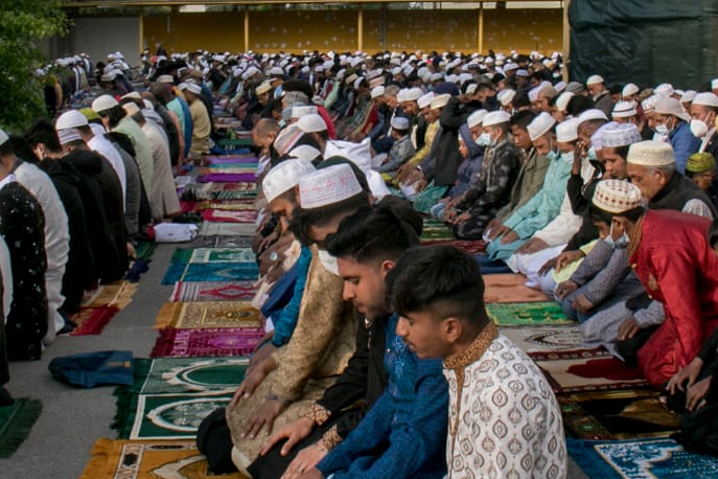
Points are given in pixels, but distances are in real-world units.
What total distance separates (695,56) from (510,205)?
5729 mm

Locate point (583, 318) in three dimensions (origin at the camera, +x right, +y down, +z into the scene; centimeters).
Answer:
(127, 44, 772)

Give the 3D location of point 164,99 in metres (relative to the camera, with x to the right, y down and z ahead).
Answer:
(-2.34, -1.68, 16.25)

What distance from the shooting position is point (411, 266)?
3.47 meters

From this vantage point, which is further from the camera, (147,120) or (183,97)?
(183,97)

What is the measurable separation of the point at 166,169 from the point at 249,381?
7141mm

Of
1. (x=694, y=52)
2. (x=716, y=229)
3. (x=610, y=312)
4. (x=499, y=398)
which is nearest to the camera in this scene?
(x=499, y=398)

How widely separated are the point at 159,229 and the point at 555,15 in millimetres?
25651

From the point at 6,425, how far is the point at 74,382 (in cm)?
70

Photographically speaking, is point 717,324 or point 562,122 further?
point 562,122

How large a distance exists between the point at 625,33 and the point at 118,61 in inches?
593

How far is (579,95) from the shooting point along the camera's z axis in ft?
41.3

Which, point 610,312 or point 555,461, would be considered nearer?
point 555,461

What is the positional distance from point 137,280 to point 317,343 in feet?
15.8

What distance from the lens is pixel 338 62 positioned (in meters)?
27.9

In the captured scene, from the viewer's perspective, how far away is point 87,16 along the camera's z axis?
36.0m

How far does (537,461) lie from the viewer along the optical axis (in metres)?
3.46

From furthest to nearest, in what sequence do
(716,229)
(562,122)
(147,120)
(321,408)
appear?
1. (147,120)
2. (562,122)
3. (716,229)
4. (321,408)

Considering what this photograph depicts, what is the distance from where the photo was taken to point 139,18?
3623cm

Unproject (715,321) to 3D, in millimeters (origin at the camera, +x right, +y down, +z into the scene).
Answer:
(1605, 368, 6182)

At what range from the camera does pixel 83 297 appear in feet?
28.4

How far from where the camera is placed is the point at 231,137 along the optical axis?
21114mm

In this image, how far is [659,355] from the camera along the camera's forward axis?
6.43 meters
